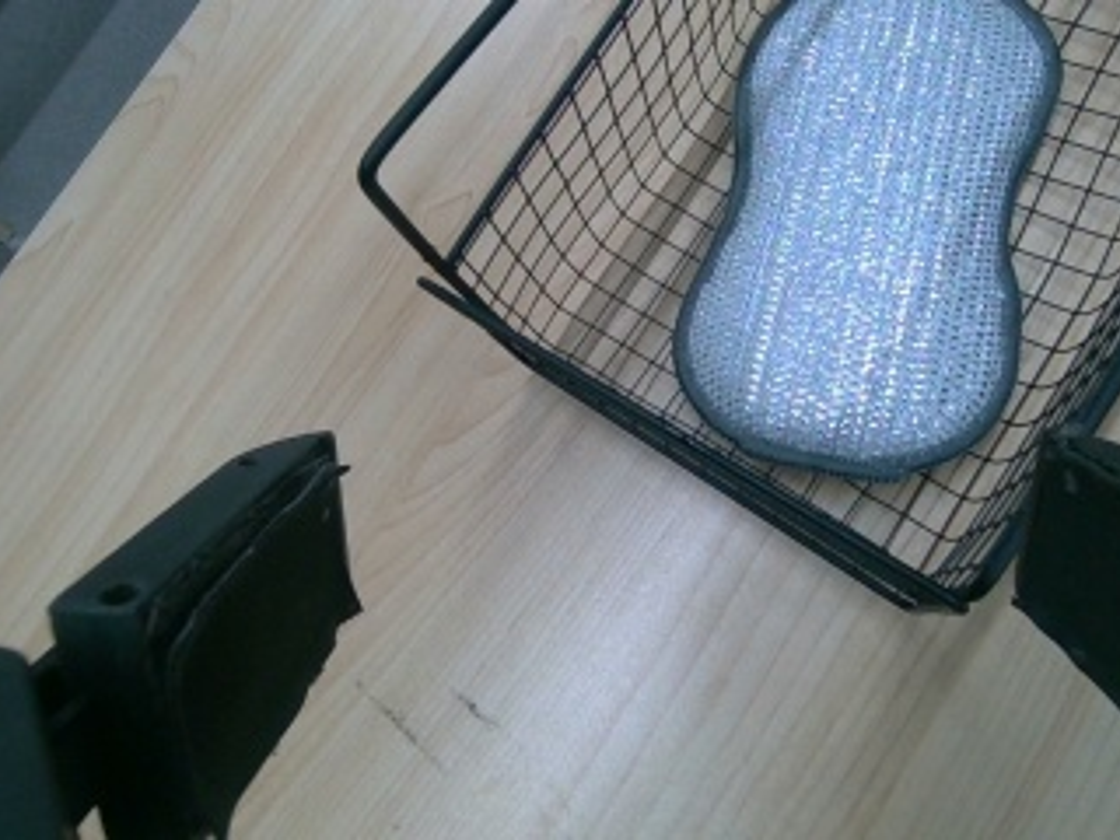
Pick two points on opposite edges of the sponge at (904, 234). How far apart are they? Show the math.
Actual size ≈ 8.2 cm
Endpoints: (730, 209), (1007, 250)
Size in pixels = √((1007 − 730)² + (250 − 209)²) = 280 px
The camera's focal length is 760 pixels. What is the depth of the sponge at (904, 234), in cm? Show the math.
Depth = focal length × actual size / size in pixels = 760 × 8.2 / 280 = 22.3 cm
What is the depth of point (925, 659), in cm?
21.3
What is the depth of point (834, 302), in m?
0.221
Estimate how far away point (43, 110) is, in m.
1.243
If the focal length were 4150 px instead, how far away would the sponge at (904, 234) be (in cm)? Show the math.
Depth = focal length × actual size / size in pixels = 4150 × 8.2 / 280 = 121.5 cm
